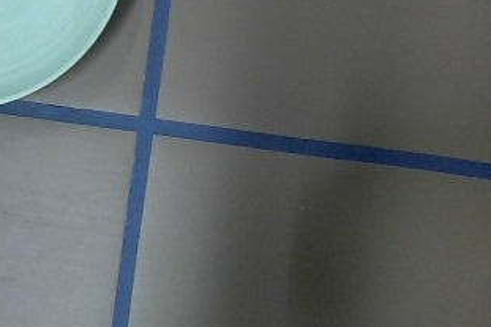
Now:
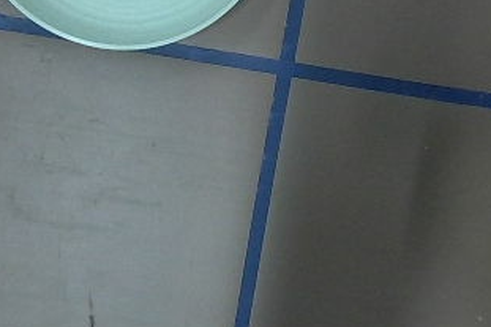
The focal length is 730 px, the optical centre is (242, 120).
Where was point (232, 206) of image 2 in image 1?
[93, 278]
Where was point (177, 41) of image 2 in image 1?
[22, 99]
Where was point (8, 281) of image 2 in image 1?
out of view
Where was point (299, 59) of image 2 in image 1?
[160, 114]
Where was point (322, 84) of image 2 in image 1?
[187, 141]
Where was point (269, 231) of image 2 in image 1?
[134, 304]
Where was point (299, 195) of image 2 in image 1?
[166, 263]
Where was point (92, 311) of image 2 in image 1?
out of view
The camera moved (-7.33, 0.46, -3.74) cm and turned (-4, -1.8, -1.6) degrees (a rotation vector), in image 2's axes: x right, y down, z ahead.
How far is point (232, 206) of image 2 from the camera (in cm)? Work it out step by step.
In image 1: (93, 278)
Lens distortion: small
With the camera's turn undone = (93, 278) rotated by (4, 1.8, 1.6) degrees = (115, 221)
Parallax in x = 115 − 232 = -117 px
Pixels from centre = 115 − 242 = -127 px
Depth = (focal length × move right − pixels from centre × move ahead) / parallax = (730 × (-7.33) − (-127) × (-3.74)) / (-117) = (-5350.9 − 474.98) / (-117) = -5825.88 / (-117) = 49.8 cm
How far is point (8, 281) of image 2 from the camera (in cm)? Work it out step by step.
In image 1: out of view, so can't triangulate
Estimated depth ≈ 50.9 cm
